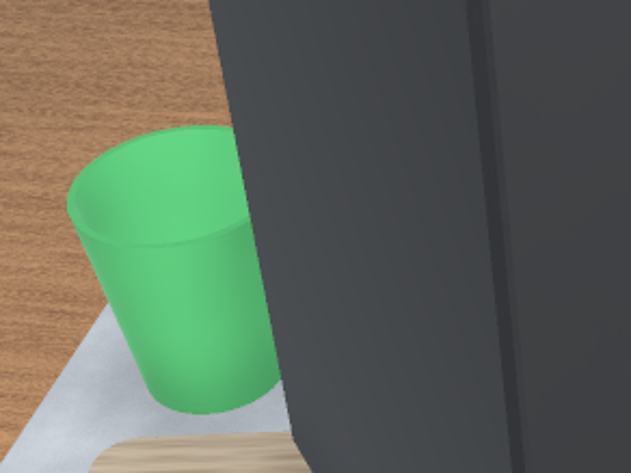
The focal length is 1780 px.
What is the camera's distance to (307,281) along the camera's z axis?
0.58 m

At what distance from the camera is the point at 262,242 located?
25.03 inches

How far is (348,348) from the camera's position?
22.02 inches

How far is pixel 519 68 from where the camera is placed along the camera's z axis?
0.37 meters

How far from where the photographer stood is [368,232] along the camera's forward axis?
0.49m

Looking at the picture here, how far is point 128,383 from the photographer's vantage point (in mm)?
748

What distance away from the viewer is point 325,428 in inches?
25.03
